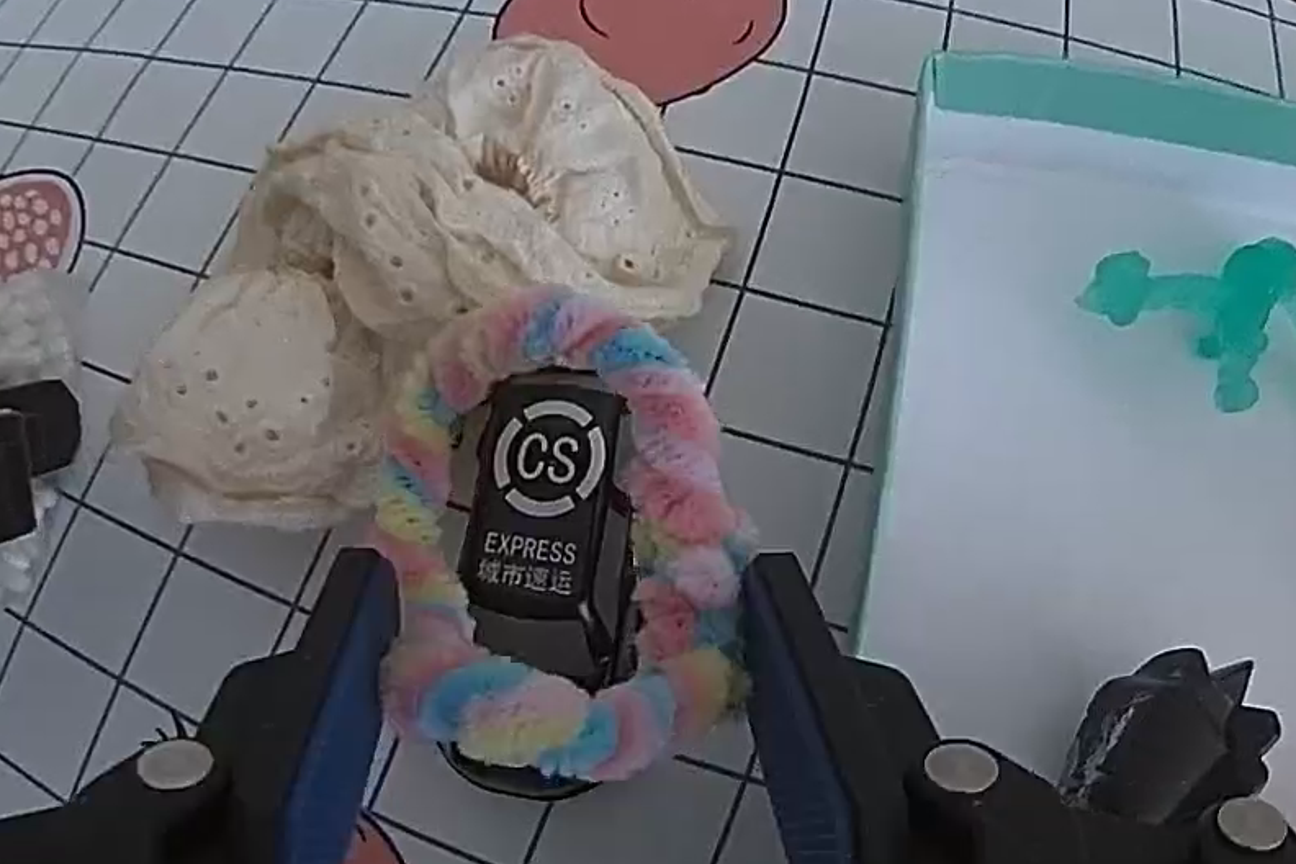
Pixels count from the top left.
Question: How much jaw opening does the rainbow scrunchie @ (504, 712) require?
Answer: Approximately 1.9 inches

